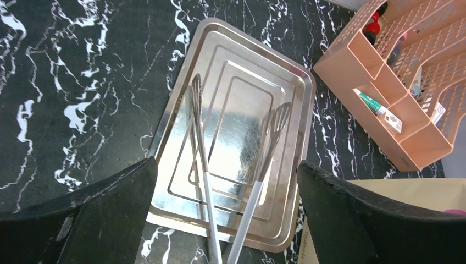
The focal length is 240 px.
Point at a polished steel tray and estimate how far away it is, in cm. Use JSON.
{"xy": [254, 80], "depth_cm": 43.2}
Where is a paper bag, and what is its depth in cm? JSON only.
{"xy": [437, 194], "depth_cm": 25.5}
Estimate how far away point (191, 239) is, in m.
0.328
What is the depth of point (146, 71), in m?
0.354
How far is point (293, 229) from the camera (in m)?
0.394
